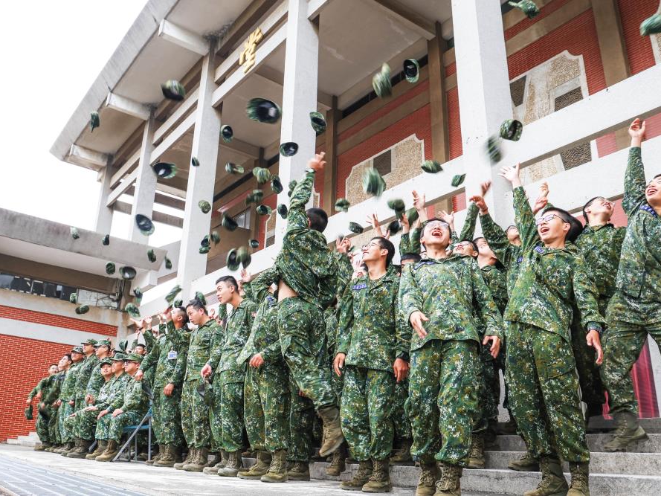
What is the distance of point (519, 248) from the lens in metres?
4.33

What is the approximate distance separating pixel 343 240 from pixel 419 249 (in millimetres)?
831

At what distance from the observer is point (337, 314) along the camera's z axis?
15.1 ft

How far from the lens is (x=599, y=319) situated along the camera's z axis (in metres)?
2.97

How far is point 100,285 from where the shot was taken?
1502cm

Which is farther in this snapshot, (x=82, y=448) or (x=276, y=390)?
(x=82, y=448)

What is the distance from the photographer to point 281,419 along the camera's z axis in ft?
13.7

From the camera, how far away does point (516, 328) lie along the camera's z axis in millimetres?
3123

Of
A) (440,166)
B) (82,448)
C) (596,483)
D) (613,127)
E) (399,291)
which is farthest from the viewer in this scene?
(82,448)

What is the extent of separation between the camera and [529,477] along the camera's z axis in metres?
3.12

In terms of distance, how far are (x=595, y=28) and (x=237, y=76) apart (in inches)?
260

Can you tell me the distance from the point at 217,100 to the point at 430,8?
15.5 feet

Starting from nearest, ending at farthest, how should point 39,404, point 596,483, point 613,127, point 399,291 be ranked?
point 596,483 < point 399,291 < point 613,127 < point 39,404

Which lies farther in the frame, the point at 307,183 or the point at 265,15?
the point at 265,15

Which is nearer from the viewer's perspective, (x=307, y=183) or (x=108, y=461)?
(x=307, y=183)

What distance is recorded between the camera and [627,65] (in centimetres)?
843

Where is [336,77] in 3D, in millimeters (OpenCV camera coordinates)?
(140, -4026, 13285)

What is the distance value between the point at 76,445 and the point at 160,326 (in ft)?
9.43

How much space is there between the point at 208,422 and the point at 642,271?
3.95 metres

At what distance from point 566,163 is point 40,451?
969cm

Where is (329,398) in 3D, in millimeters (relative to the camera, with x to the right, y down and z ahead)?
(-5, 1048, 3903)

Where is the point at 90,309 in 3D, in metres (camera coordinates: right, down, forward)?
(-6.36, 1.63, 14.78)

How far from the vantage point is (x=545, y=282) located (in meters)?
3.22
